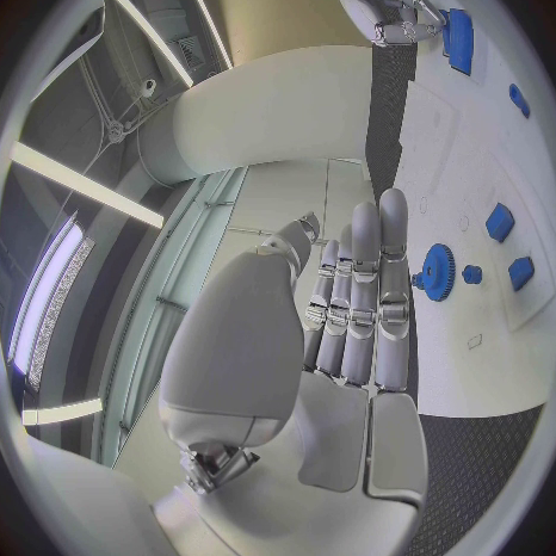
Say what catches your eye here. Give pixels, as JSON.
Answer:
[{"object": "gear", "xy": [437, 272]}]

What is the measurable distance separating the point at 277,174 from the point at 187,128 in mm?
1017

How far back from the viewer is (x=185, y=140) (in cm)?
115.0

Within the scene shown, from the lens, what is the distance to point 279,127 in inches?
38.45

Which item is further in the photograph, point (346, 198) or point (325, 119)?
point (346, 198)

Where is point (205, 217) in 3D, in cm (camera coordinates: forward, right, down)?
(177.6, -85.5, -56.8)

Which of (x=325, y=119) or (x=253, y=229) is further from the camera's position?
(x=253, y=229)

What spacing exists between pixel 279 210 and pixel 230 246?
53.2cm

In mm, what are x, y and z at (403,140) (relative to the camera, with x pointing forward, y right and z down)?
(220, 248, -220)

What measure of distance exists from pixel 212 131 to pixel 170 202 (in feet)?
2.599

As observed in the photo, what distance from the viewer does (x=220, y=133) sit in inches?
42.74

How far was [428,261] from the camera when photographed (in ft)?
0.526

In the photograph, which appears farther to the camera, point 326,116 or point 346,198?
point 346,198

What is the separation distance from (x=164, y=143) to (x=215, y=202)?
0.824m

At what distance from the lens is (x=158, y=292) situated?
4.773 feet

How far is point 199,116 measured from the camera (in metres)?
0.993

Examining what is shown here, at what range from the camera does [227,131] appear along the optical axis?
1.072 metres

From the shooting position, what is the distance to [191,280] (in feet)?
4.897
